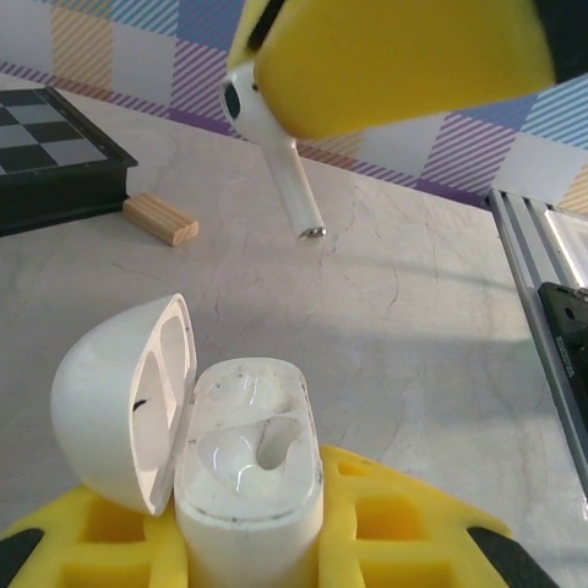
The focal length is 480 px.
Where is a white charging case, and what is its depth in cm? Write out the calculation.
Pixel: (228, 440)
Endpoints: (91, 331), (314, 543)
Apparent size = √((314 − 91)² + (543 − 331)²) = 308 px
Actual size ≈ 4.1 cm
Distance = focal length × actual size ÷ apparent size = 480 × 4.1 ÷ 308 = 6.4 cm
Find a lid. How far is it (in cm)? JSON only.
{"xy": [125, 380], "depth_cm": 5.9}
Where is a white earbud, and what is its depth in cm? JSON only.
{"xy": [248, 110], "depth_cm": 7.7}
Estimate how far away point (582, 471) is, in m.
0.292
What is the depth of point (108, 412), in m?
0.056
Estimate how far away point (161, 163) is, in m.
0.496
